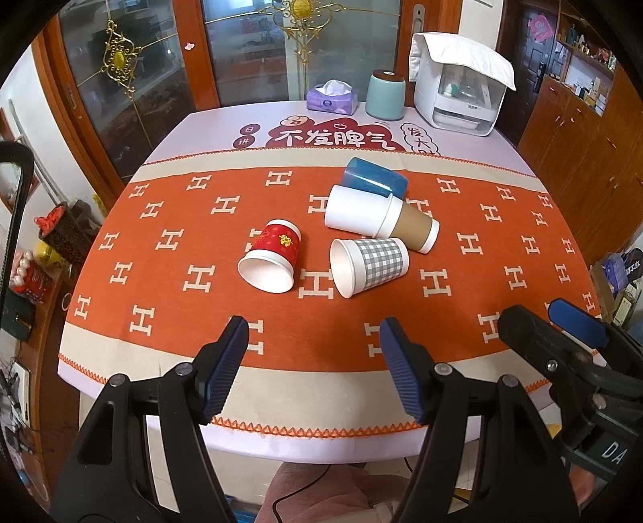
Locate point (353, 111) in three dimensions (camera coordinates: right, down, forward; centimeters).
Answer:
(11.5, -43.2, 65.5)

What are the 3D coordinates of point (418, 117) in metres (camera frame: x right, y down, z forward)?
(0.334, -0.443, 0.665)

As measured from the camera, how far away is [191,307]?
0.324 meters

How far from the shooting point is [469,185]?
0.472 m

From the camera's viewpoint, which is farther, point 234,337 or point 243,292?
point 243,292

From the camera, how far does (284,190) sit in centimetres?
45.5

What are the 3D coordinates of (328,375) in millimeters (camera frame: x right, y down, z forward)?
(15, 148, 276)

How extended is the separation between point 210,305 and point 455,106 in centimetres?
77.3

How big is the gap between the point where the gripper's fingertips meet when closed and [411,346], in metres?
0.055

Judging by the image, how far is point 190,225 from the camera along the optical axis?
410 mm

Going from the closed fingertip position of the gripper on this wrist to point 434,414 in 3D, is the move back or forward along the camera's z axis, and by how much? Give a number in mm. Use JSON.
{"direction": "back", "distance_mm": 68}

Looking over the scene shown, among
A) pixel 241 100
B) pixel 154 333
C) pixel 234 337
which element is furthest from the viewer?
pixel 241 100

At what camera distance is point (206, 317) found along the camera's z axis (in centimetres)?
31.6

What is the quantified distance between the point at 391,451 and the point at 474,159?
2.257 feet

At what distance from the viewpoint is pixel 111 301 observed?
1.052ft

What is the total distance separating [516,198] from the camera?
45.6cm

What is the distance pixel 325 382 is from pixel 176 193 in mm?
466

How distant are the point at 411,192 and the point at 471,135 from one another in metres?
0.451

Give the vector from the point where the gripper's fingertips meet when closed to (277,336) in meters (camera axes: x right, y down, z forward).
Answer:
(-0.049, 0.071, 0.174)

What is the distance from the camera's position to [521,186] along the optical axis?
1.597 ft

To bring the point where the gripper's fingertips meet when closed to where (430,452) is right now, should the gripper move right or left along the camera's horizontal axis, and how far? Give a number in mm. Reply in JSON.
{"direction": "right", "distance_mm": 31}

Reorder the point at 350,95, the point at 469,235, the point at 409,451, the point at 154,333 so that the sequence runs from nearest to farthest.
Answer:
the point at 409,451 → the point at 154,333 → the point at 469,235 → the point at 350,95

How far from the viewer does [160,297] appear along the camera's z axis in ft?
1.084

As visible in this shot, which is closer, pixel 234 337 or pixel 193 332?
pixel 234 337

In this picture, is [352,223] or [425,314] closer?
[425,314]

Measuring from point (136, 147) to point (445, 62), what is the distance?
4.437ft

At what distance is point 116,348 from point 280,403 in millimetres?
276
